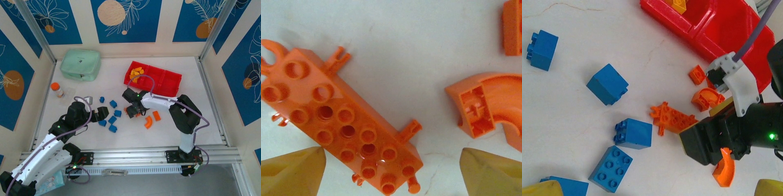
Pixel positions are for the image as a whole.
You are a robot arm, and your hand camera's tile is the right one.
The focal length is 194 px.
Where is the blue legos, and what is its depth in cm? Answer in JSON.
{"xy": [615, 167], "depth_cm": 23.4}
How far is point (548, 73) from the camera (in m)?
0.236
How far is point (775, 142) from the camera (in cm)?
21.2
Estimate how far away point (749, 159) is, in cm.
43.8
